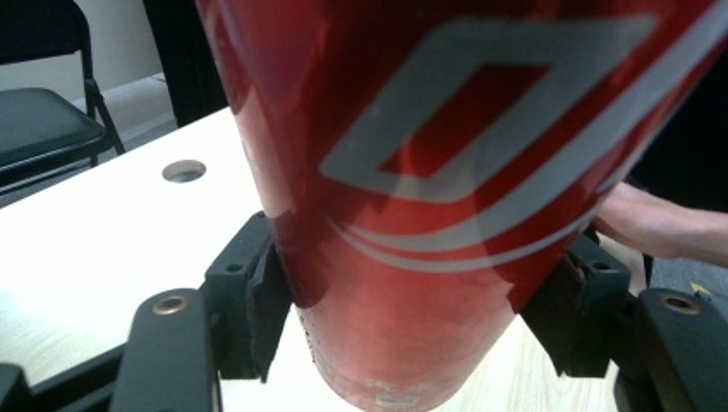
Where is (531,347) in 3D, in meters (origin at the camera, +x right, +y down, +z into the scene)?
(0.141, 0.119, 0.308)

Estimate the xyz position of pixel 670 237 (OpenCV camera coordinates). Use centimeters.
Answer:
(26.3, 2.8, 31.5)

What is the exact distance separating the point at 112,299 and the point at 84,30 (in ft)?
2.597

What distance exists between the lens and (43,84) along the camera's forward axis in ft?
4.127

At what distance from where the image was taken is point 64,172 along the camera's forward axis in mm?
1086

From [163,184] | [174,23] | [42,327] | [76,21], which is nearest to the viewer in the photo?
[42,327]

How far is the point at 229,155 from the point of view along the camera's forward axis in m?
0.479

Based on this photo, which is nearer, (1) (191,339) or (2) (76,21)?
(1) (191,339)

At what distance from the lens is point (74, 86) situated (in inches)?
53.21

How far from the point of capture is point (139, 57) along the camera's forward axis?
1.519 metres

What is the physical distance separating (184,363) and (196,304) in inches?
0.51

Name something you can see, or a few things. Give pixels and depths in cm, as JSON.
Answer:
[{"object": "red can", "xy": [447, 172], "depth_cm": 4.0}]

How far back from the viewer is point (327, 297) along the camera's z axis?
0.066m

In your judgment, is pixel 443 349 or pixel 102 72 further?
pixel 102 72

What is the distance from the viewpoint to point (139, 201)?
0.392 m

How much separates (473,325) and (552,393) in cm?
27.4

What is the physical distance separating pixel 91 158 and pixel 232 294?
133.2 cm

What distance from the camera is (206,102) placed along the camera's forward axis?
57.35 inches
